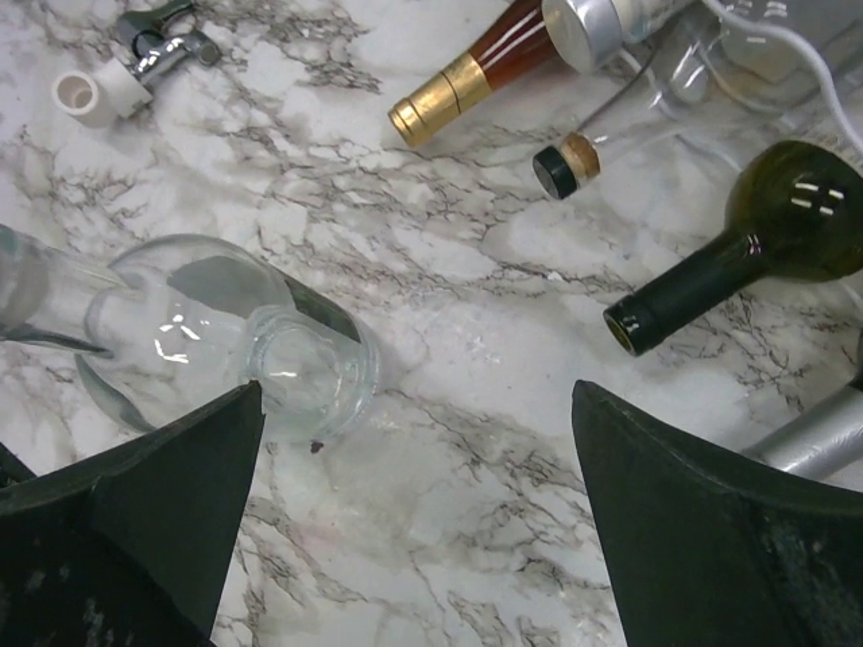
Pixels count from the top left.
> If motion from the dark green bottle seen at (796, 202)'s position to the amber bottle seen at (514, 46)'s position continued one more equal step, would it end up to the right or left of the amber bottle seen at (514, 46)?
left
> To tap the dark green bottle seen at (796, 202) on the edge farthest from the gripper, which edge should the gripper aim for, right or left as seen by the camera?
right
